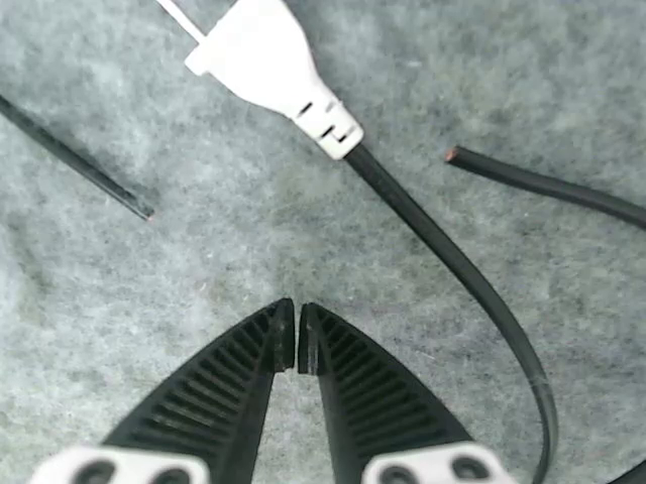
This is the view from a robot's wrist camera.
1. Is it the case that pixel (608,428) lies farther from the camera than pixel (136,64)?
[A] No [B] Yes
[B]
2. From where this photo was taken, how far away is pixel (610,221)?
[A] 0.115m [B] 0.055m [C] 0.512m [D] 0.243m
[A]
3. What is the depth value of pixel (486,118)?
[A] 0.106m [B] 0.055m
[A]
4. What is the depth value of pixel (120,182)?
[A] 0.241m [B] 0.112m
[B]
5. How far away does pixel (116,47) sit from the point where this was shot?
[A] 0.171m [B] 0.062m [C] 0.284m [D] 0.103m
[D]
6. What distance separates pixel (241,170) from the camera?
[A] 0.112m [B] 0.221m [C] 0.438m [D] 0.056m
[A]
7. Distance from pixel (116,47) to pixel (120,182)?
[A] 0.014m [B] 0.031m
[B]
